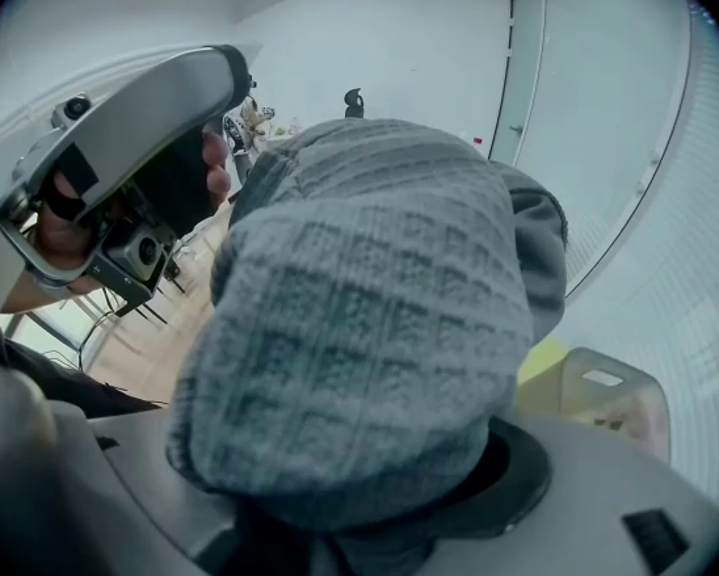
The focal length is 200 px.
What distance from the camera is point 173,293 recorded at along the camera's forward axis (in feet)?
4.911

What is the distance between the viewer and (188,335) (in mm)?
1220

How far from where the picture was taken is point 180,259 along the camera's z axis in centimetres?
182.5

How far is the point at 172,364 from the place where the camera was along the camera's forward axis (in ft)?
3.493

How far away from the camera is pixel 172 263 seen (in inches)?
62.63

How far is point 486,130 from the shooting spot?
1.595 metres

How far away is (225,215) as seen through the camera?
7.897 feet

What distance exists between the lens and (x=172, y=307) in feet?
4.558
